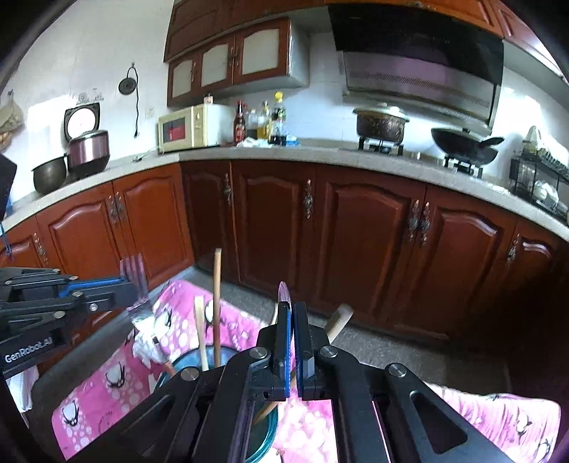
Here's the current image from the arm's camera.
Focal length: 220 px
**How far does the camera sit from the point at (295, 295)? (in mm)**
1097

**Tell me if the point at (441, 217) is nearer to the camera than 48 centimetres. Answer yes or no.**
No.

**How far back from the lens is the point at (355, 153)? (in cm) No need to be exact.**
66

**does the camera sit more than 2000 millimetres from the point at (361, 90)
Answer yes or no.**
No.

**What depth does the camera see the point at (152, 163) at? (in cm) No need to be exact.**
91

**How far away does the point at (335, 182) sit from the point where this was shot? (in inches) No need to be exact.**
29

